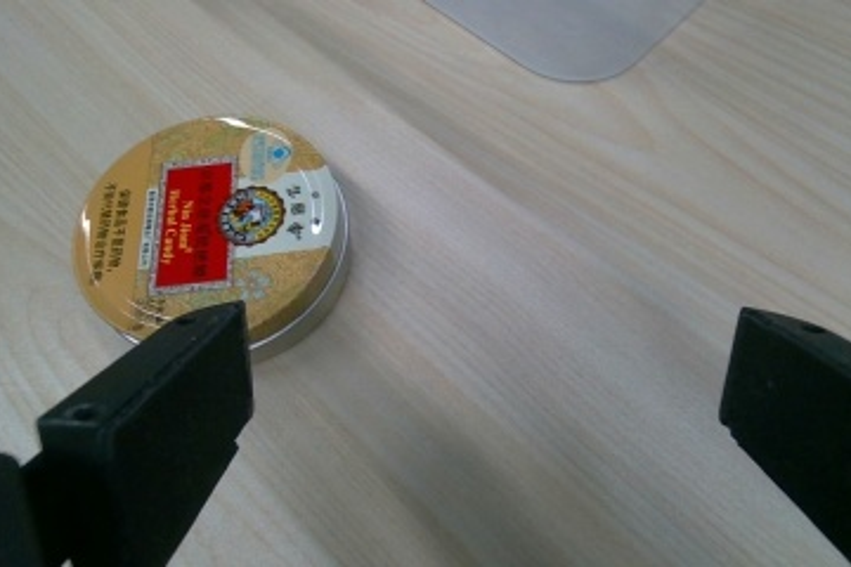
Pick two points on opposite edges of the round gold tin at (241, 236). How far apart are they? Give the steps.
Physical size ≈ 7.1 cm
Edge pixels: (74, 236), (346, 236)
Size in the image = 346 - 74 = 272 px
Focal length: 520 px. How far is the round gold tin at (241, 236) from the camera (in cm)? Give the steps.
Distance from the camera = focal length · physical size / size in the image = 520 · 7.1 / 272 = 13.6 cm
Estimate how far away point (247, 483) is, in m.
0.131
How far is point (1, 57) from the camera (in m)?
0.191
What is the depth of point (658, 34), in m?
0.192
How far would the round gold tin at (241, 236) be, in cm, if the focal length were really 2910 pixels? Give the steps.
Distance from the camera = focal length · physical size / size in the image = 2910 · 7.1 / 272 = 76.0 cm
